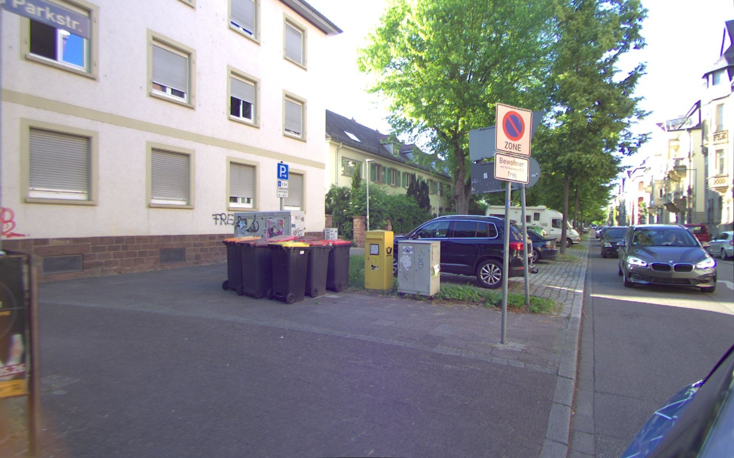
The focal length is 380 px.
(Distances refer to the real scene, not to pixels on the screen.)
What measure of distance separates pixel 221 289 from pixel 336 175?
1796cm

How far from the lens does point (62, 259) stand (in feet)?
29.2

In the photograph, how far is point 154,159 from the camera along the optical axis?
10.9 metres

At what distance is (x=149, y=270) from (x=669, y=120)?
58.4 metres

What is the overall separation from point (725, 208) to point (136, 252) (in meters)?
42.1

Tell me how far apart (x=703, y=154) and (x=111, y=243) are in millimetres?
53348

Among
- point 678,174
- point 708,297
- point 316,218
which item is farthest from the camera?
point 678,174

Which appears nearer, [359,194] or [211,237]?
[211,237]

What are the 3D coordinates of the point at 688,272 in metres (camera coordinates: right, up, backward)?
(7.47, -1.05, -8.68)

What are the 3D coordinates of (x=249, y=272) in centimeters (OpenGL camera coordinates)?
(-214, -88, -724)

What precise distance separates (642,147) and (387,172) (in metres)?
18.2

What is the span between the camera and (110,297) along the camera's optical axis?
6739 millimetres

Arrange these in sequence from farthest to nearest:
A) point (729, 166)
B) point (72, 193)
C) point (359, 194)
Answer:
point (729, 166)
point (359, 194)
point (72, 193)

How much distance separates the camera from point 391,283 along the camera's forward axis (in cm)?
804

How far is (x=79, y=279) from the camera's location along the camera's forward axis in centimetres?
868

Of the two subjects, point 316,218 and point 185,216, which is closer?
point 185,216

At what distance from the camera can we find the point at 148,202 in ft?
34.9

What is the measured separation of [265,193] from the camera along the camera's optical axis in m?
14.4

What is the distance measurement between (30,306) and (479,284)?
8.67 m

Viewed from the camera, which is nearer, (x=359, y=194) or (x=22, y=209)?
(x=22, y=209)

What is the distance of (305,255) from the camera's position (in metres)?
7.07

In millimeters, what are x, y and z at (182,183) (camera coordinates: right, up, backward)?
(-5549, 1224, -11708)

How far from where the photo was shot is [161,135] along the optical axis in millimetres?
10925
